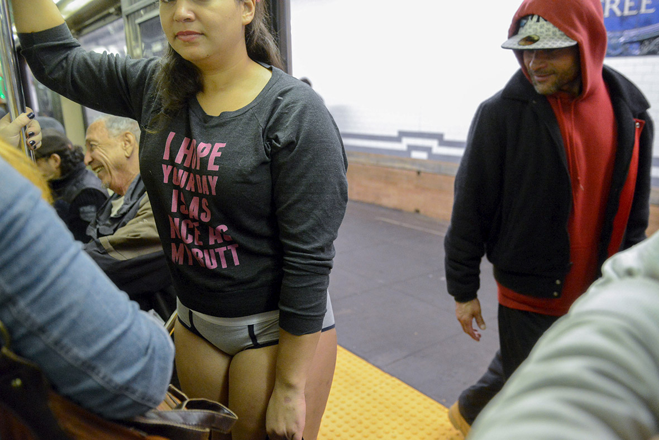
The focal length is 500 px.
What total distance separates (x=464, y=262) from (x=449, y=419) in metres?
0.84

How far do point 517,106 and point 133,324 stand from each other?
139cm

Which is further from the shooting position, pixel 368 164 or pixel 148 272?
pixel 368 164

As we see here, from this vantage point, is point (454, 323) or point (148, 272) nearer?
point (148, 272)

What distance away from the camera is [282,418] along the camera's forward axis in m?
1.08

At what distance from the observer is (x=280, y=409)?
42.4 inches

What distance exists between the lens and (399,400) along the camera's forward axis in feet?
7.66

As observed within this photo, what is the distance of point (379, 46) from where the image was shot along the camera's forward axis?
6020 mm

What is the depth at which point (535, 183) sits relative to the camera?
5.08ft

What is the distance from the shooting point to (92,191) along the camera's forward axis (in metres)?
2.54

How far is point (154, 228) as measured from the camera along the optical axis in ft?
5.71

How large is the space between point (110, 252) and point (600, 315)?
1663 mm

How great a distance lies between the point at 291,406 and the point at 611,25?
3.98 meters

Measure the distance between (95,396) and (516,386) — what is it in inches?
17.5

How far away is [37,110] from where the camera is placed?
548cm

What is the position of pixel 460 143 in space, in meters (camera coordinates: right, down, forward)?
(1.38, -0.80, 5.30)

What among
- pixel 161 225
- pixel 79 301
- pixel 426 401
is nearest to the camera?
pixel 79 301

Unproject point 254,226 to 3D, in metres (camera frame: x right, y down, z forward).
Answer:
(-0.15, 0.01, 1.05)

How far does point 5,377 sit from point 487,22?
5117mm

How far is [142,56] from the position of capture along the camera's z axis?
261cm

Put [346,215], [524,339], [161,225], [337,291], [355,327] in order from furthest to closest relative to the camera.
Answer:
[346,215] > [337,291] > [355,327] > [524,339] > [161,225]

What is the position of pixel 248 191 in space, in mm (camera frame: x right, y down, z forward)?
(-162, -56, 1007)

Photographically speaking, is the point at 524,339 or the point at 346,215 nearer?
the point at 524,339
